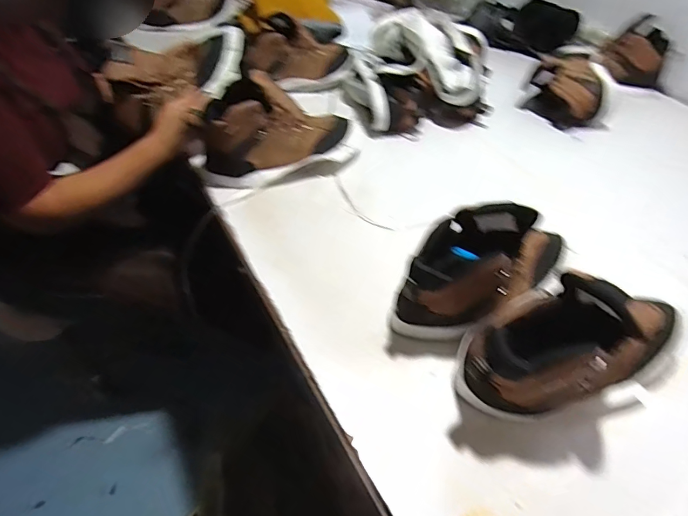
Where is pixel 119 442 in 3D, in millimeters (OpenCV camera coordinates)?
(-612, 504, 1171)

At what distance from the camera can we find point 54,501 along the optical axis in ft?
3.49

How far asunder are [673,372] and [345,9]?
1186 mm

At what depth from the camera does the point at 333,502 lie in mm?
921

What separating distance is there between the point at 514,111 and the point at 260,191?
65.3cm

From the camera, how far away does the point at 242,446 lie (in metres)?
1.04

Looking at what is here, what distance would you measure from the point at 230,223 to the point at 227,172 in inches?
4.81

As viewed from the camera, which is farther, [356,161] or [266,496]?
[266,496]

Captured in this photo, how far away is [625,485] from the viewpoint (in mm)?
429

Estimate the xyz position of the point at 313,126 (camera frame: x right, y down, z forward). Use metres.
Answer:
(-0.054, -0.238, 0.773)

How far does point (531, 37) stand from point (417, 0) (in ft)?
1.25

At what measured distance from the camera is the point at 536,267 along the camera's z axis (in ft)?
1.98

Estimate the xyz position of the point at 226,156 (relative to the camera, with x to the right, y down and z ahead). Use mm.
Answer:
(-197, -170, 722)

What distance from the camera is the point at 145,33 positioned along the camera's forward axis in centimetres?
118.7

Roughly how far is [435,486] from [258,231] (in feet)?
1.38

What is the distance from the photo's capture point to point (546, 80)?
967mm

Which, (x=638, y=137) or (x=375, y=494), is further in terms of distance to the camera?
(x=638, y=137)

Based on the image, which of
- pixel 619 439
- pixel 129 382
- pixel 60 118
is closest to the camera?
pixel 619 439

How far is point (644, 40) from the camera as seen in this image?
1.13 metres

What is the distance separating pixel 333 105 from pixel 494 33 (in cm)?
66.0

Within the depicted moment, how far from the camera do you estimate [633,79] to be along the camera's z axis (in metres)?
1.18

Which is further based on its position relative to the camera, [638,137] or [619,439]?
[638,137]

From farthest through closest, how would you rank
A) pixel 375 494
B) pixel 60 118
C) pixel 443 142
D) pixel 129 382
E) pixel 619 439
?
pixel 129 382
pixel 443 142
pixel 60 118
pixel 619 439
pixel 375 494
